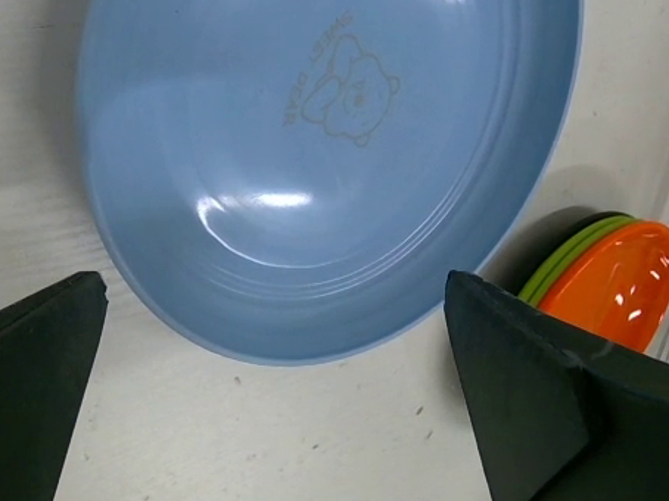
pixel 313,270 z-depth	23.8 cm
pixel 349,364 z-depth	28.3 cm
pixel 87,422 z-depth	21.0 cm
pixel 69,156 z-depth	16.6 cm
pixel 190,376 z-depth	22.9 cm
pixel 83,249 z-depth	18.1 cm
